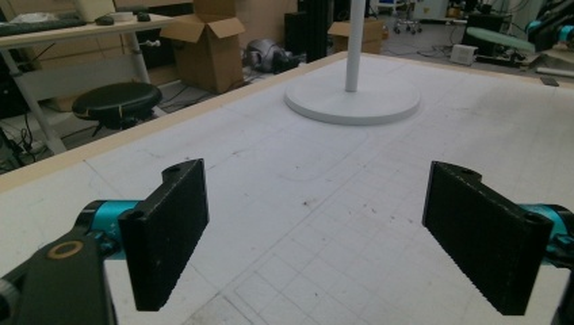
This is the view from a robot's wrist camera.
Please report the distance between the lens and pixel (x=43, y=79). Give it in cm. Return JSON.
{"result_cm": 157}
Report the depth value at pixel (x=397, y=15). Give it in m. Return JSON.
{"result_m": 4.03}
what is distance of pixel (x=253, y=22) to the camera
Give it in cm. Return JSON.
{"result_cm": 289}
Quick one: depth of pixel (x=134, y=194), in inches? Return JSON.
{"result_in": 11}
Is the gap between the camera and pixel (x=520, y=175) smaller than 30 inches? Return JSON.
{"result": true}
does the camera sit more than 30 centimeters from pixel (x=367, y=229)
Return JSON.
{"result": false}
